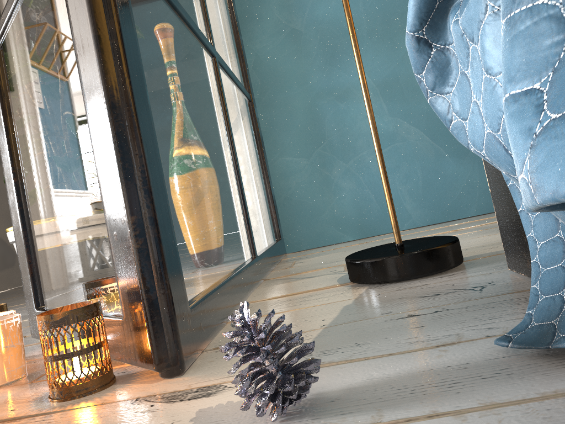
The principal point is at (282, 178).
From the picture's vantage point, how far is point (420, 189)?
1928 mm

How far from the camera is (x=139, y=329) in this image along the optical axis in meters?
0.62

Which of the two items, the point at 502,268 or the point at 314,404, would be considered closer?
the point at 314,404

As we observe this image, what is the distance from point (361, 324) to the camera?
654mm

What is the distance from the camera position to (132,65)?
651mm

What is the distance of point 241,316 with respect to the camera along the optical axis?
425 millimetres

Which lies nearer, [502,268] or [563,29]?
[563,29]

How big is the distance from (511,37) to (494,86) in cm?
16

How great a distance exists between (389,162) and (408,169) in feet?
0.26

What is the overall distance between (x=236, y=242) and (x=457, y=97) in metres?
0.76

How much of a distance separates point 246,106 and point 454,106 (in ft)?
4.62

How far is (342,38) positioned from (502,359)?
5.60ft

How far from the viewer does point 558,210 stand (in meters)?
0.23

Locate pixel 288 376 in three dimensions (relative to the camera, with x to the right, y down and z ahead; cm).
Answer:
(1, 16, 40)

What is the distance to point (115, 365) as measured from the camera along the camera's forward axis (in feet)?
2.36

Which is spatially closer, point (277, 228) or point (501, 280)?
point (501, 280)

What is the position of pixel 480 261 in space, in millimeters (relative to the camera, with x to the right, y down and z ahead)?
(380, 159, 934)

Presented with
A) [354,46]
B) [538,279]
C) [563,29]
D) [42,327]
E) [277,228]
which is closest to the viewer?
[563,29]

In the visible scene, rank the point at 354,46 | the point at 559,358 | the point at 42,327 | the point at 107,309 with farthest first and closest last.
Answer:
the point at 354,46
the point at 107,309
the point at 42,327
the point at 559,358

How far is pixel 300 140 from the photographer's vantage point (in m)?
1.98

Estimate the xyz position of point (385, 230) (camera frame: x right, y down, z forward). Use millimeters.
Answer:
(407, 205, 1933)

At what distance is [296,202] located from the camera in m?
1.97

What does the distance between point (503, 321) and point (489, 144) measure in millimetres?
269
